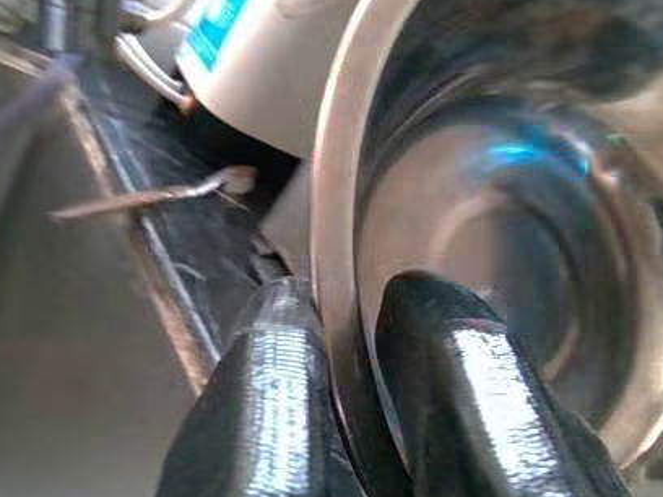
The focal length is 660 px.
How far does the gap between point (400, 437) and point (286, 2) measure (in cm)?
29.8

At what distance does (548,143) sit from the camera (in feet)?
0.52

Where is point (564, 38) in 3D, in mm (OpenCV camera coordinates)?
(51, -46, 142)

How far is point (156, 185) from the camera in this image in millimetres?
318

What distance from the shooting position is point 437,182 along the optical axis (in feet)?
0.48

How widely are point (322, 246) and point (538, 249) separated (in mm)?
92

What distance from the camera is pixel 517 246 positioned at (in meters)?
0.16

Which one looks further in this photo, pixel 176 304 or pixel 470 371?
pixel 176 304

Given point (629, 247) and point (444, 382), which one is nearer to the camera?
point (444, 382)

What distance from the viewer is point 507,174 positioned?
0.16 metres

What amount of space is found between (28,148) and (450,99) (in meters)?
0.32

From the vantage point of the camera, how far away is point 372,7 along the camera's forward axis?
9.3 centimetres

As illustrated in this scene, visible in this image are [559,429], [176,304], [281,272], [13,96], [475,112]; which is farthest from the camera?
[13,96]

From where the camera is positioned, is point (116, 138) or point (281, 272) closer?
point (281, 272)

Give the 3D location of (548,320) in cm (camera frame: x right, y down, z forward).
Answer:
(5.3, 1.8, 16.0)

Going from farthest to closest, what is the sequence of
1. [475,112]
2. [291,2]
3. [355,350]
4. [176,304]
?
[291,2] → [176,304] → [475,112] → [355,350]

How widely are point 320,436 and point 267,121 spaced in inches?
13.00

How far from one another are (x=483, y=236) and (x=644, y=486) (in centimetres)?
6.8

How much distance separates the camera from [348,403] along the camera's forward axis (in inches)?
3.28

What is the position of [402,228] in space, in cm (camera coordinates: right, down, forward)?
(1.5, -0.4, 14.0)

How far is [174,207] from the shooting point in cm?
30.9

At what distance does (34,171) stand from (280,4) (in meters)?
0.17

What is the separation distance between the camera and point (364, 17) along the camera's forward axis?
0.09 metres
